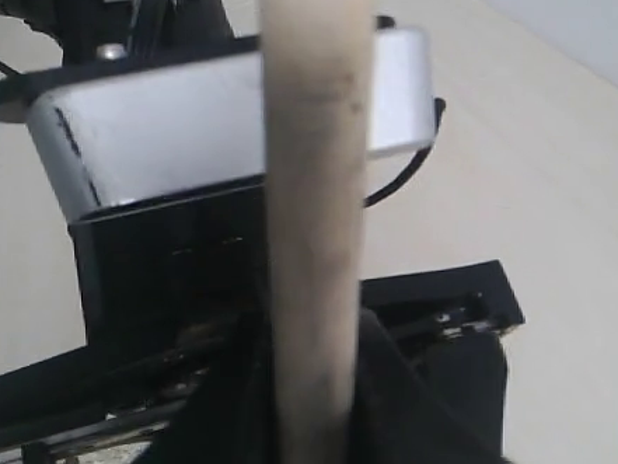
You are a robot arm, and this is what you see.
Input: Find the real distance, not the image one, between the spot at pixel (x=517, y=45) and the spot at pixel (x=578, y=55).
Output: 5.6 cm.
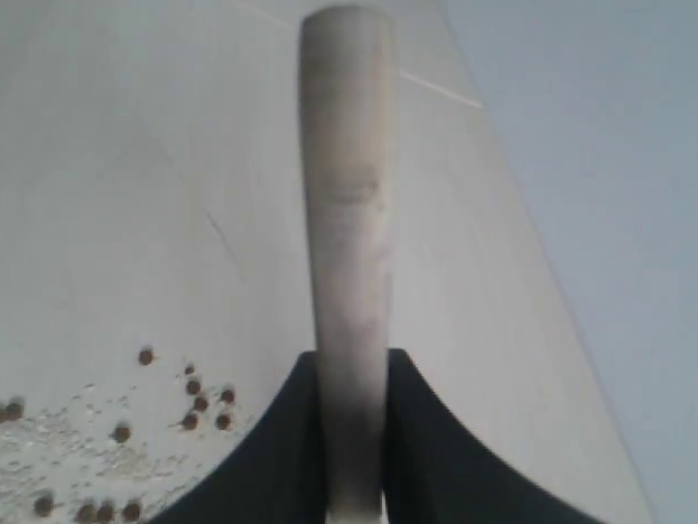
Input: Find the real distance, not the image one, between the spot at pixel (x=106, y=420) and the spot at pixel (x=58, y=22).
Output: 36.6 cm.
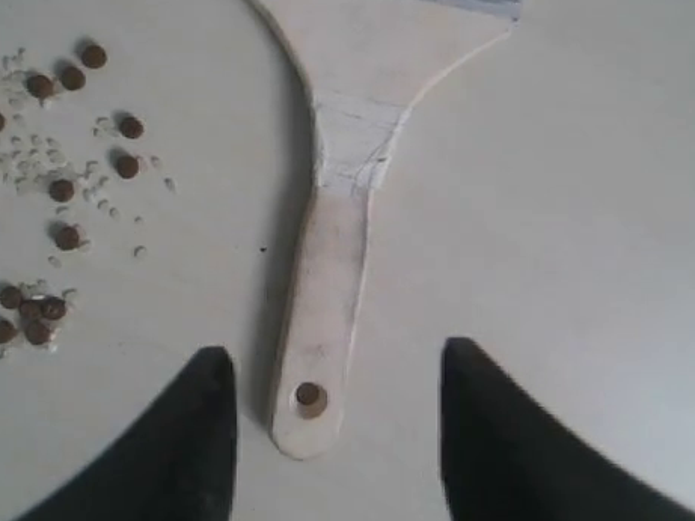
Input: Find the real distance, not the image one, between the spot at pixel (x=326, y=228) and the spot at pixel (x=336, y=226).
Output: 0.4 cm.
